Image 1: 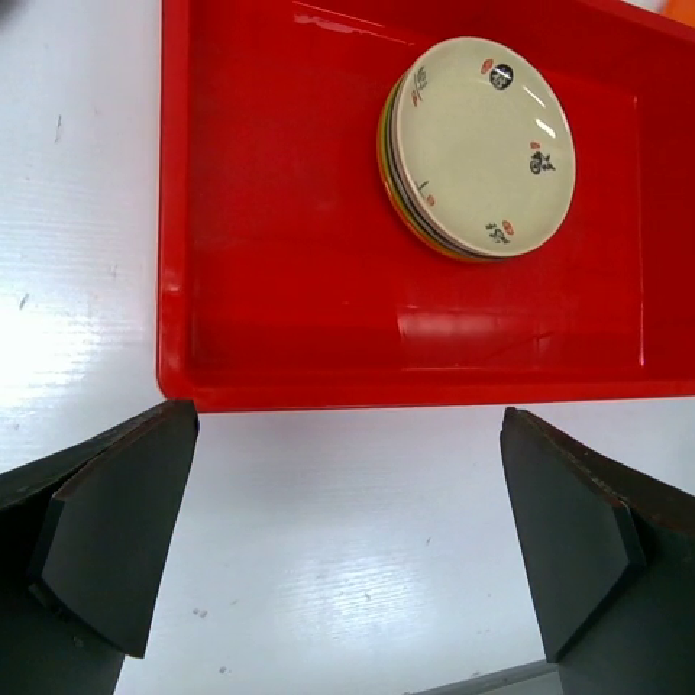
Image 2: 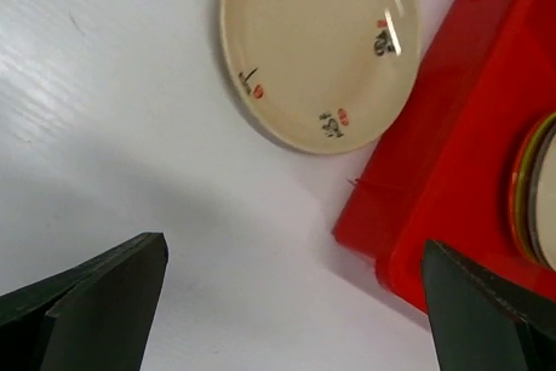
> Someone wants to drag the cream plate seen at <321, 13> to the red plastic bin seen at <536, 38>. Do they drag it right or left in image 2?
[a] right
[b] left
a
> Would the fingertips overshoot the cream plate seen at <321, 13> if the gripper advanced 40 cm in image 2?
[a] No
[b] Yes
b
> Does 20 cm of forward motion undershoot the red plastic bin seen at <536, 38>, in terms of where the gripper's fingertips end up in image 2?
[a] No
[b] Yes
b
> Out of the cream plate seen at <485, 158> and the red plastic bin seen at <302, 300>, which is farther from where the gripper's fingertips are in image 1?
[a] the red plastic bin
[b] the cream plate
b
